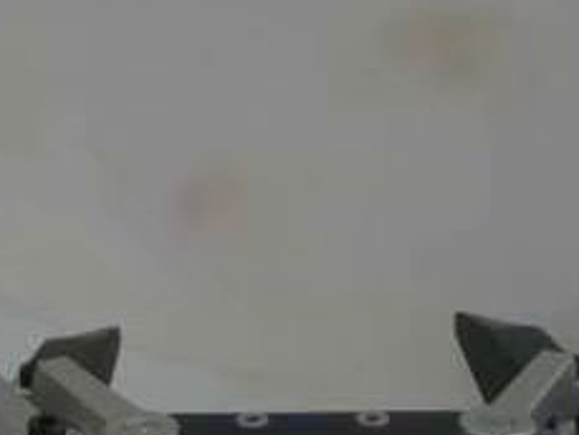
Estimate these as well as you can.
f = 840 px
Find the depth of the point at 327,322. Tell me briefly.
The range from the camera to the point at 327,322 is 72 cm.

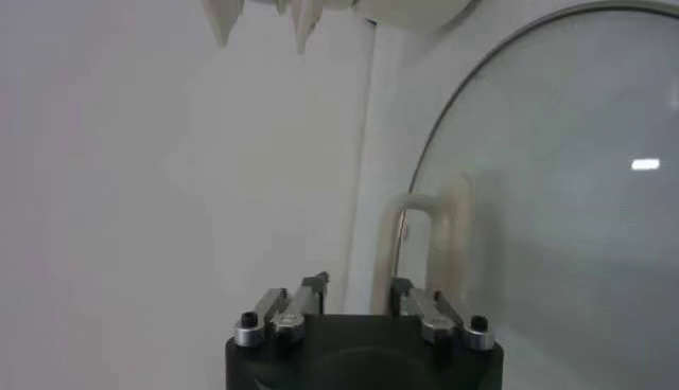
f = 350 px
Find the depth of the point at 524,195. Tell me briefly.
The range from the camera to the point at 524,195 is 20 cm.

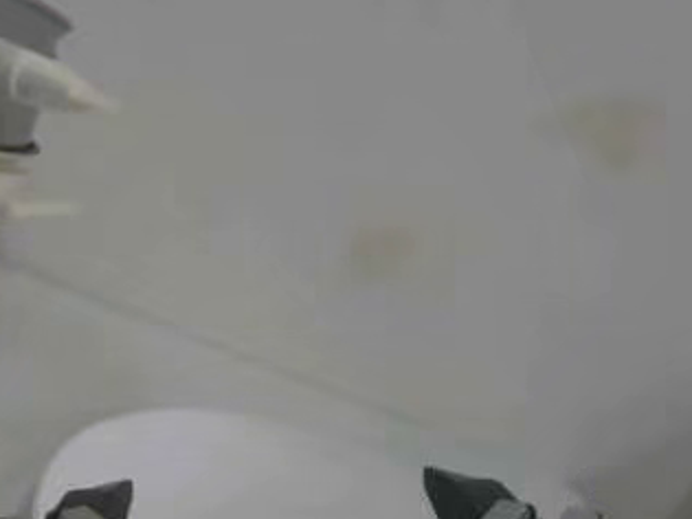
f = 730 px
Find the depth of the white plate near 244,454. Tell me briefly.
The range from the camera to the white plate near 244,454 is 44 cm.

